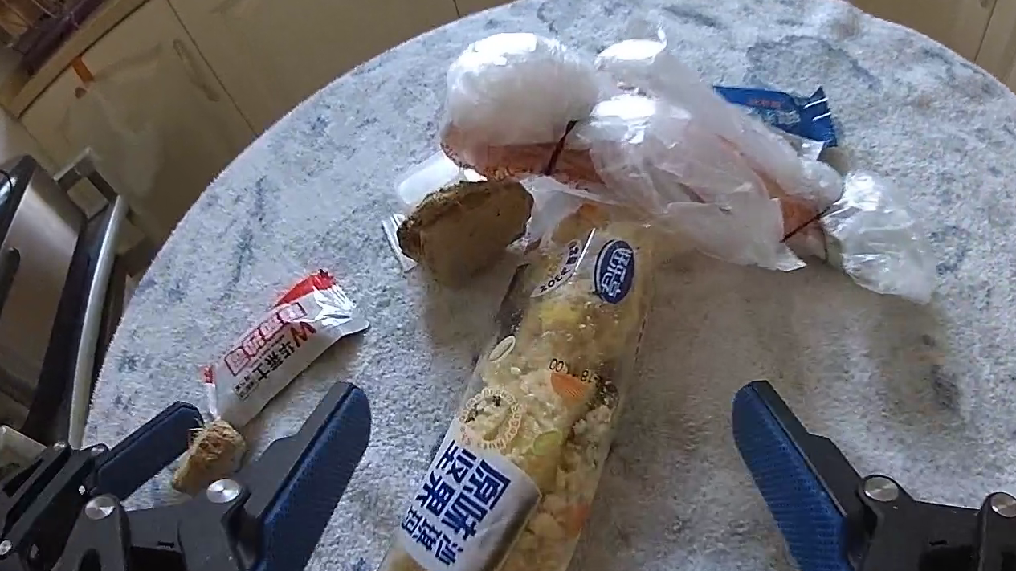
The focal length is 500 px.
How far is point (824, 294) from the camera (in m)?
0.136
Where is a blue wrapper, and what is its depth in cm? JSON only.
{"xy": [806, 119], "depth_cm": 16.4}
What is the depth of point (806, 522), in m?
0.069
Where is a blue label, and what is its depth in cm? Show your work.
Location: (614, 267)
Edge pixels: (611, 303), (616, 240)
Span in pixels = √((616 - 611)² + (303 - 240)²) = 63 px
Actual span ≈ 1.7 cm
Distance from the camera = focal length · actual span / span in pixels = 500 · 1.7 / 63 = 13.5 cm
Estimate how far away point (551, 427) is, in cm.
10.6
